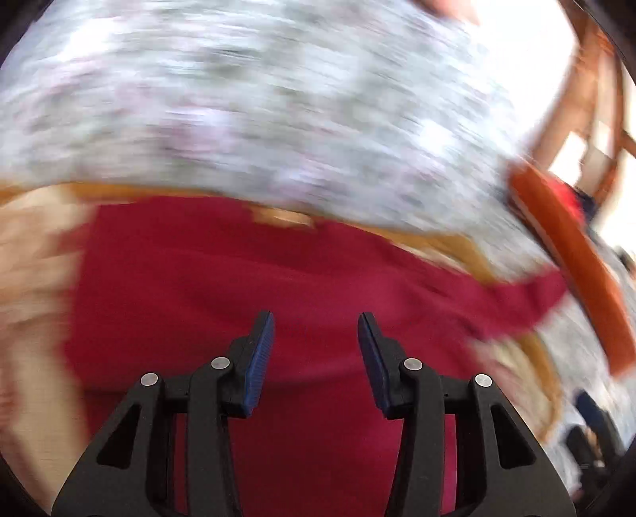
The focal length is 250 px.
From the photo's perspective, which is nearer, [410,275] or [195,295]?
[195,295]

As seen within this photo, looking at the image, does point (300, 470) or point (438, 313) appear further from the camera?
point (438, 313)

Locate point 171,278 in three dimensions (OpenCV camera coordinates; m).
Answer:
(-0.113, 0.014, 0.169)

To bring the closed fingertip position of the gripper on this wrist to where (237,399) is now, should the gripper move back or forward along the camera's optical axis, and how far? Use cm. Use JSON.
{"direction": "back", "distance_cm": 6.6}

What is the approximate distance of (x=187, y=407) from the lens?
6.2cm

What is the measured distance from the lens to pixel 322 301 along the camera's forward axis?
0.727ft

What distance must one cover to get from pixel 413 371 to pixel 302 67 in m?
0.360

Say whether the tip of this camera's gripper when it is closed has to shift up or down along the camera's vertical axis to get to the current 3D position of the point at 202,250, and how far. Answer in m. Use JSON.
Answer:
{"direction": "up", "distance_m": 0.044}

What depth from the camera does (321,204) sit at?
0.359 meters

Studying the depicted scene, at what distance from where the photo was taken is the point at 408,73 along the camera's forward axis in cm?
31.2

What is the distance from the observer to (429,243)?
1.479 feet

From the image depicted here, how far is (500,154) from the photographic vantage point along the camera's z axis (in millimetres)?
459

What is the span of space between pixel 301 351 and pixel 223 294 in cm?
7.5

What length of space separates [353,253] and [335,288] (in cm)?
7.6

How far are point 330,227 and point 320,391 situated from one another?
218 millimetres

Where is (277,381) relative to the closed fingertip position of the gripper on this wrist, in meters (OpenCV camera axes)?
(-0.025, 0.046, 0.018)

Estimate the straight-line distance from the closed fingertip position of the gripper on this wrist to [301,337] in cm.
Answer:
5.9

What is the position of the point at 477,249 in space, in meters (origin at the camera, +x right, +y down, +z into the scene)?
(0.343, -0.023, 0.435)

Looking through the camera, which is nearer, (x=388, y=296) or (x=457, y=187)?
(x=388, y=296)

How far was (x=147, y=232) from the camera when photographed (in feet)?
0.616

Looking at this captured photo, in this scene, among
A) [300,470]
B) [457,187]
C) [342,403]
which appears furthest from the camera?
[457,187]

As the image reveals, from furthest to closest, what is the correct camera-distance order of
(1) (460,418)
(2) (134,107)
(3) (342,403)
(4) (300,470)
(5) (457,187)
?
(5) (457,187)
(2) (134,107)
(3) (342,403)
(4) (300,470)
(1) (460,418)

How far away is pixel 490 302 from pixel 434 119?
1.158 feet

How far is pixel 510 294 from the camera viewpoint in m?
0.348

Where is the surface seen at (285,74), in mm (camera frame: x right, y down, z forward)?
(-40, -246, 256)

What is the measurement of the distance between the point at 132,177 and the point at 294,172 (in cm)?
22.2

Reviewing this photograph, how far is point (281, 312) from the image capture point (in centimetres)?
19.3
